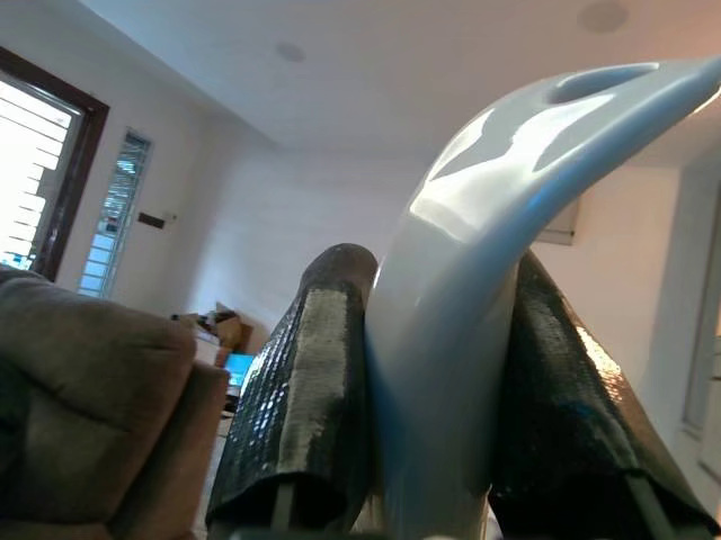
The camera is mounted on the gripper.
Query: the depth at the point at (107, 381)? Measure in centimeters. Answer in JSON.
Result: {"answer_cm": 88.4}
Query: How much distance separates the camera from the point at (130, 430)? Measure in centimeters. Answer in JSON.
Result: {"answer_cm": 86.2}
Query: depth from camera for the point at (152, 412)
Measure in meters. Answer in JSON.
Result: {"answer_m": 0.883}
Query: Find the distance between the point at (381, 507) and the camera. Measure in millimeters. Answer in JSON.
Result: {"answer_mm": 67}
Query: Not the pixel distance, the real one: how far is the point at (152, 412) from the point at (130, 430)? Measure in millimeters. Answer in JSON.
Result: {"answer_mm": 48}
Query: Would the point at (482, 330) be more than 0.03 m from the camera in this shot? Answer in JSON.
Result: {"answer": true}
